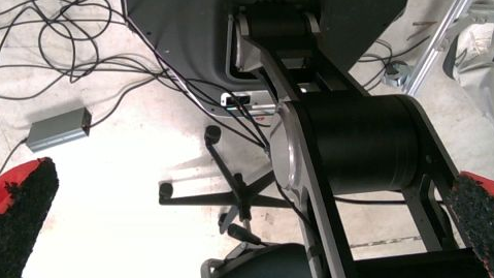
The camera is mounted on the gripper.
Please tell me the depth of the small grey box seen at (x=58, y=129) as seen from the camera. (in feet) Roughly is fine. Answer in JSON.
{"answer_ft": 4}
